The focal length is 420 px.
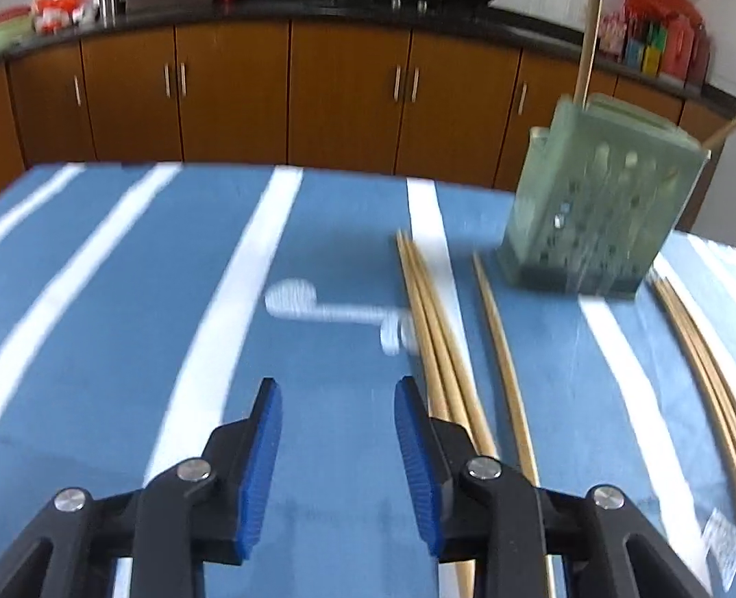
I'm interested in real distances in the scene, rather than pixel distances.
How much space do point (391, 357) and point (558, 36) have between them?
2.06 meters

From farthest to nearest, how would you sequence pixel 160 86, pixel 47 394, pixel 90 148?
pixel 90 148 → pixel 160 86 → pixel 47 394

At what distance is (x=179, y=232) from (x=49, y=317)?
126 millimetres

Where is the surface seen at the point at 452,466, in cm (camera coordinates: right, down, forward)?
(1.8, 3.5, 8.1)

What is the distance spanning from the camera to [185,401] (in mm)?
199

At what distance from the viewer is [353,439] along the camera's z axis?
19.7cm

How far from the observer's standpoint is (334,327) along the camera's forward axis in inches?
10.02

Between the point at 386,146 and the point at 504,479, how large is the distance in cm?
142.9

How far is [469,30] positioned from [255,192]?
1.16 m

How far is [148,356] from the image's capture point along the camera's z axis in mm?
216

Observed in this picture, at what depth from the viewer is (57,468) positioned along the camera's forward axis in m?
0.15

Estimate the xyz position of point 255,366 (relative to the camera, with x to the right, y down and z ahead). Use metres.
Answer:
(-0.061, 0.037, 0.223)

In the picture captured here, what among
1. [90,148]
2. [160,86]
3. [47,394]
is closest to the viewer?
[47,394]

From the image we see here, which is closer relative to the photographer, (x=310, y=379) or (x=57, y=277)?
(x=310, y=379)

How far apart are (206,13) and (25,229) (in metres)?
1.17

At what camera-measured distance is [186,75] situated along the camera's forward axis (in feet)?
3.79

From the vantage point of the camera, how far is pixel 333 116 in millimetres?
1305

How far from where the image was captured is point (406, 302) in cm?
27.9

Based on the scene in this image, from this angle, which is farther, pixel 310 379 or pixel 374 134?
pixel 374 134

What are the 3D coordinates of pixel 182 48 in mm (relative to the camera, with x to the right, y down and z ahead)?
(-589, -814, 1091)

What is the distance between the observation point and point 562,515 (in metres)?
0.07

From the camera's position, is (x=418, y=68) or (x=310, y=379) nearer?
(x=310, y=379)

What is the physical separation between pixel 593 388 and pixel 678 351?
0.12 m
